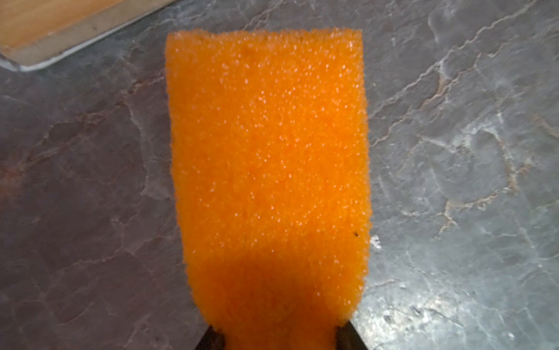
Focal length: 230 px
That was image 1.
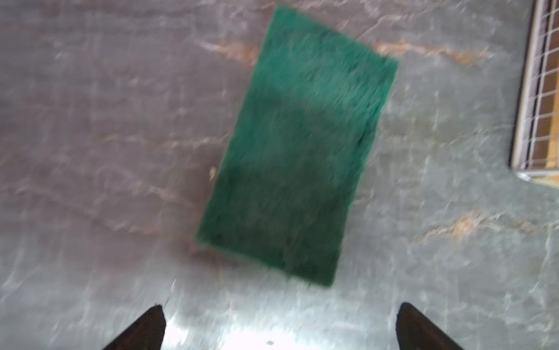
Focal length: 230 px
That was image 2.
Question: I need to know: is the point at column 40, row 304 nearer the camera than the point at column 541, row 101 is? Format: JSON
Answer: {"estimate": true}

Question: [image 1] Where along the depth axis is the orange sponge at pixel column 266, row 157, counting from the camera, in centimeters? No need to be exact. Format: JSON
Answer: {"estimate_cm": 8}

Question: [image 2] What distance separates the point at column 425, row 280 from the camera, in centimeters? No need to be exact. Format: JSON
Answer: {"estimate_cm": 14}

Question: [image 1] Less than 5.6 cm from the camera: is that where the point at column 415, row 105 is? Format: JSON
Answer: {"estimate": false}

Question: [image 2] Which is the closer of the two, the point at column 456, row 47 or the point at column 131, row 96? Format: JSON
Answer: {"estimate": "point at column 131, row 96"}

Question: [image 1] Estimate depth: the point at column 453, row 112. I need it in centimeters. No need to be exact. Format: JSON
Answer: {"estimate_cm": 10}

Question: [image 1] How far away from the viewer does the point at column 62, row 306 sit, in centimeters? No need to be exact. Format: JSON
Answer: {"estimate_cm": 10}

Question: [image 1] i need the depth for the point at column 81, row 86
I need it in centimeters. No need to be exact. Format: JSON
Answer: {"estimate_cm": 11}

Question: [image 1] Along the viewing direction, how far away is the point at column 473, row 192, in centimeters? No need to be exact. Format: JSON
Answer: {"estimate_cm": 10}

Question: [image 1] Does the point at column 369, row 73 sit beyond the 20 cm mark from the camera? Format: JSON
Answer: {"estimate": false}

